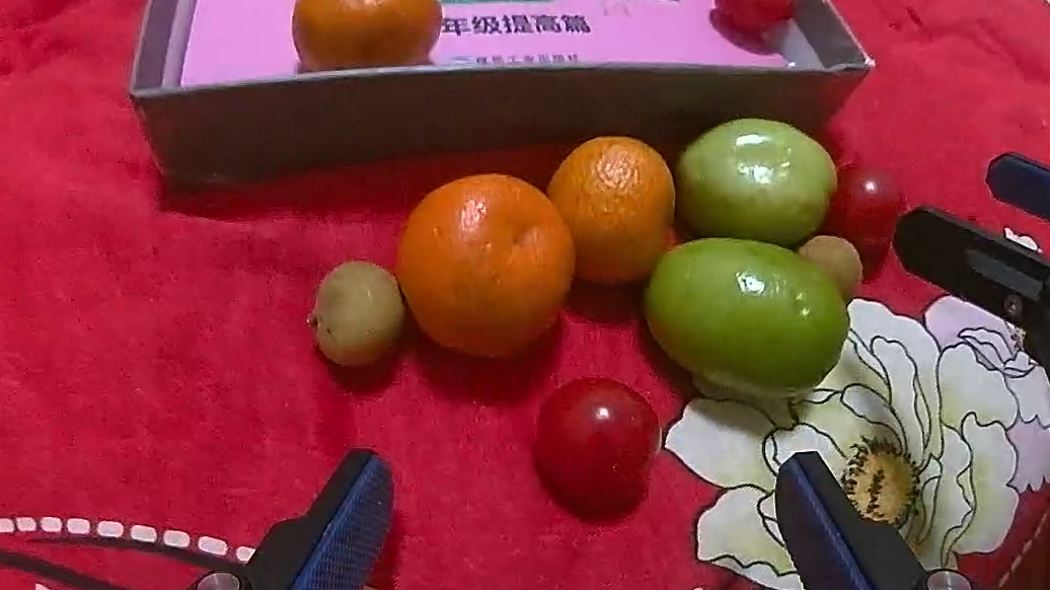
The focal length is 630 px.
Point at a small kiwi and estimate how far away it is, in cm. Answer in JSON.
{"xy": [358, 313], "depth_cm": 13.2}
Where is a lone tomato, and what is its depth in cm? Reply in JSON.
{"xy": [596, 445], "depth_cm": 13.4}
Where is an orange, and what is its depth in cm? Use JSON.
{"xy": [366, 9], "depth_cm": 14.1}
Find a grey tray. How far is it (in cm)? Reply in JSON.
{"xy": [503, 114], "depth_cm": 16.0}
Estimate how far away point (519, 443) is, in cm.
14.6
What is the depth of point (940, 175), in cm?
22.2
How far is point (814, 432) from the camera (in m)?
0.169
